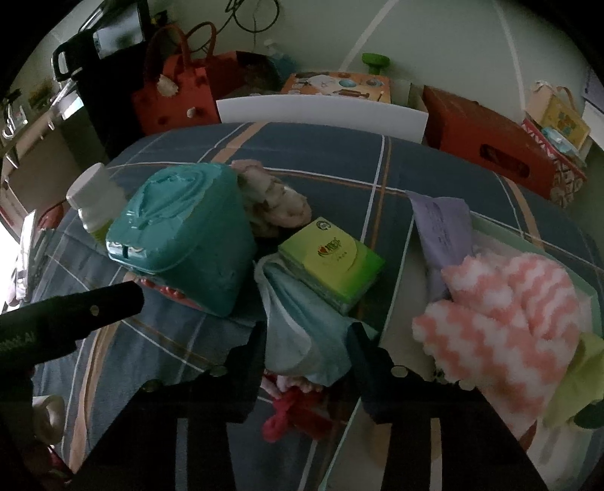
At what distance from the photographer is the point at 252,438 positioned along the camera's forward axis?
0.376ft

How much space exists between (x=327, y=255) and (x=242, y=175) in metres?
0.076

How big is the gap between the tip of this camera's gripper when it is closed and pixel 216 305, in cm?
6.2

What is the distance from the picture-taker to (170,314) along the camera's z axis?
16.2 centimetres

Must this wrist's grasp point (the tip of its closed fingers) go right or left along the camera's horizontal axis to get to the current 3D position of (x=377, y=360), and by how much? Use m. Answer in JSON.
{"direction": "right", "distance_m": 0.028}

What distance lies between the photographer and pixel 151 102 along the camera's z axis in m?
0.377

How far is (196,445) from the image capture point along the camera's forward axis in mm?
44

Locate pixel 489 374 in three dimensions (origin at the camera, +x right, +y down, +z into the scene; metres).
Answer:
(0.084, 0.049, 0.073)

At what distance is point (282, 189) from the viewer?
0.539ft

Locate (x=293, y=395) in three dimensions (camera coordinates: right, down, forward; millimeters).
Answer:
(-6, 69, 112)

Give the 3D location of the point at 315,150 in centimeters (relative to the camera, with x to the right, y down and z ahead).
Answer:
(1.4, -14.8, 27.1)

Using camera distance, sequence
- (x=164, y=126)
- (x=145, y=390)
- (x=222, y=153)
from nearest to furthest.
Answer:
1. (x=145, y=390)
2. (x=222, y=153)
3. (x=164, y=126)

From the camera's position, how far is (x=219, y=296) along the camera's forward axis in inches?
5.57

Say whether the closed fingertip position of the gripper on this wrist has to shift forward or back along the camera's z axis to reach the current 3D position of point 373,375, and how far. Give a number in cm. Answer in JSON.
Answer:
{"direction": "back", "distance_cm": 5.2}

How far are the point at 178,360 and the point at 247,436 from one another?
7.4 centimetres

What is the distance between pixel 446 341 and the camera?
106mm

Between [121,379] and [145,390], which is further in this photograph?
[121,379]

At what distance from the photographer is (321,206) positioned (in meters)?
0.214

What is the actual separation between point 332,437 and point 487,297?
118 millimetres

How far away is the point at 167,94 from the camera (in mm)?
359

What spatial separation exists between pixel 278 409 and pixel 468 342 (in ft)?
0.355

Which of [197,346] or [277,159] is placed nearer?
[197,346]

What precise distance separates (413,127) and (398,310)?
1.085 feet

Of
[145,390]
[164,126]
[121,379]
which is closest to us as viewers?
[145,390]

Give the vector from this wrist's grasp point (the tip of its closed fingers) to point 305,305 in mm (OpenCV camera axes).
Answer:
(0, -14, 3)

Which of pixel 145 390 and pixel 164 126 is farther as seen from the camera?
pixel 164 126

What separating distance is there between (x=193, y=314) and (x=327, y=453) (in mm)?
137
